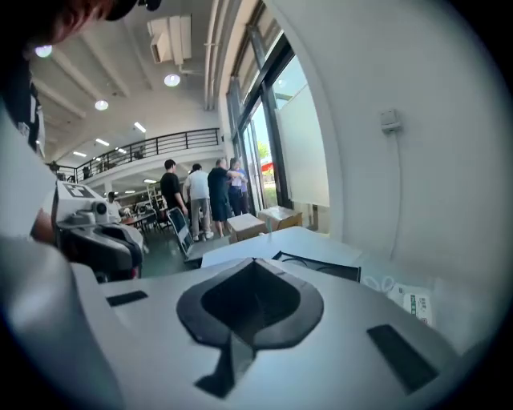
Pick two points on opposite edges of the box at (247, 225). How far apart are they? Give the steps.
Physical size: about 29.4 cm
Edge pixels: (231, 230), (262, 221)
Size in the image = sqrt((262 - 231)^2 + (230 - 221)^2) = 32 px
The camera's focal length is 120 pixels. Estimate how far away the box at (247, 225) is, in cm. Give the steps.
Distance = focal length * physical size / size in the image = 120 * 29.4 / 32 = 110.2 cm
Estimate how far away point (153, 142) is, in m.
3.661
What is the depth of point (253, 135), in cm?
228.6
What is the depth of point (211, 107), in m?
4.086
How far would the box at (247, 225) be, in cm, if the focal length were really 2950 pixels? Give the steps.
Distance = focal length * physical size / size in the image = 2950 * 29.4 / 32 = 2710.3 cm
